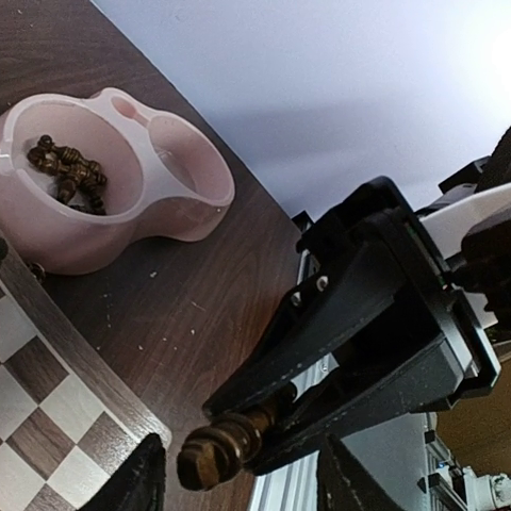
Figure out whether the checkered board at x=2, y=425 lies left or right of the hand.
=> Left.
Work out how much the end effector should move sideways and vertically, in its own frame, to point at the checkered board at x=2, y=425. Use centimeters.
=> Left 12.4 cm and down 4.8 cm.
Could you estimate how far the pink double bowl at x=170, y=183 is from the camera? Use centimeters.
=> Around 32.5 cm.
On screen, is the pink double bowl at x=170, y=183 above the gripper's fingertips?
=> Yes.
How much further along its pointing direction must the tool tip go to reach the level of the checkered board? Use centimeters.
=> Roughly 3.4 cm.
